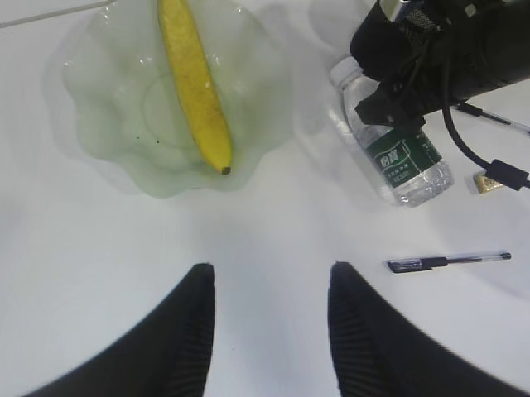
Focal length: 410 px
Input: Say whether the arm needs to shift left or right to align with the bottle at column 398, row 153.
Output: Right
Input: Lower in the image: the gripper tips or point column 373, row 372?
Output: Point column 373, row 372
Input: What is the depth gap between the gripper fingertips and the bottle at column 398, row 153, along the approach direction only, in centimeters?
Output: Around 30.6 centimeters
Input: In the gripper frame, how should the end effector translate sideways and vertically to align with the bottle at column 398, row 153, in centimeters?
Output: 13.3 centimeters to the right / 4.8 centimeters down
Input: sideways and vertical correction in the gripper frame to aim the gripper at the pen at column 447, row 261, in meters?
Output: 0.198 meters to the right / 0.170 meters down
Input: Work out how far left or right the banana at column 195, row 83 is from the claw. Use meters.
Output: 0.075 meters to the left
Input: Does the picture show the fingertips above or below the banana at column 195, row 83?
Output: Below
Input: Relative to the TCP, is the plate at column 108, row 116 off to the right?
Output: No
